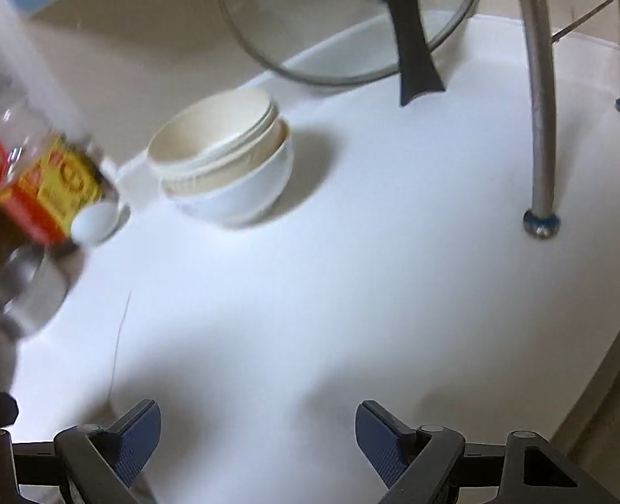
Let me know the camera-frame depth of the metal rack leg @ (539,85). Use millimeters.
212mm.
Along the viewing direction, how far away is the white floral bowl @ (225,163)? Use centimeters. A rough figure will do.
31cm from the camera.
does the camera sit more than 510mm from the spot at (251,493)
no
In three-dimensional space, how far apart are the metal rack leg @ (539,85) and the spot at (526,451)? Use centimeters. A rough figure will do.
It comes to 22cm.
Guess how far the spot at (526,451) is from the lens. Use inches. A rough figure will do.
Estimated at 3in.
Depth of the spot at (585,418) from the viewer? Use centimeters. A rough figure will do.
19cm or so.
